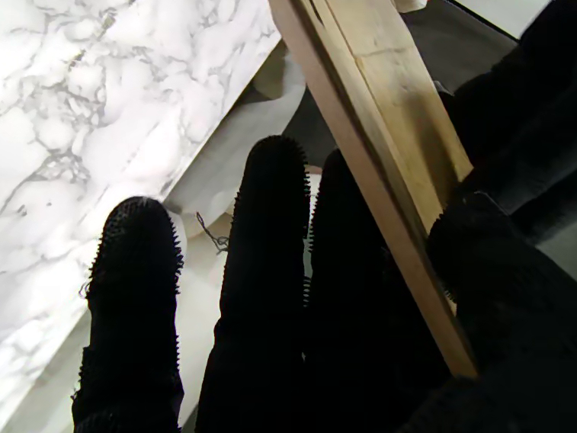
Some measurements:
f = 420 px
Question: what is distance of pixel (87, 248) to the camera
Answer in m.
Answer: Pixel (87, 248) appears at a camera distance of 0.389 metres.

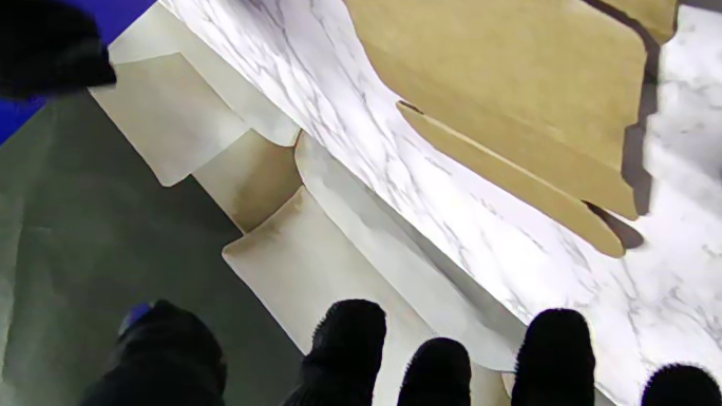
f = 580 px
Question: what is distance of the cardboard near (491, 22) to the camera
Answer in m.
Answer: The cardboard near (491, 22) appears at a camera distance of 0.205 metres.

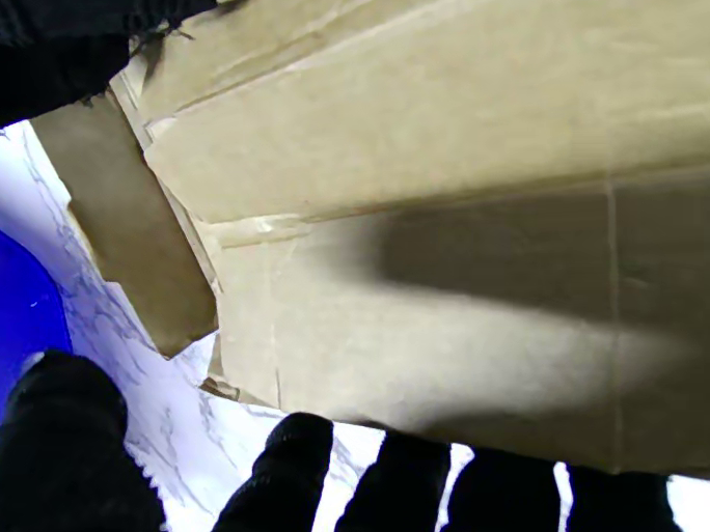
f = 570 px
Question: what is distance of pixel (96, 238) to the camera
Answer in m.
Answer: Pixel (96, 238) appears at a camera distance of 0.171 metres.

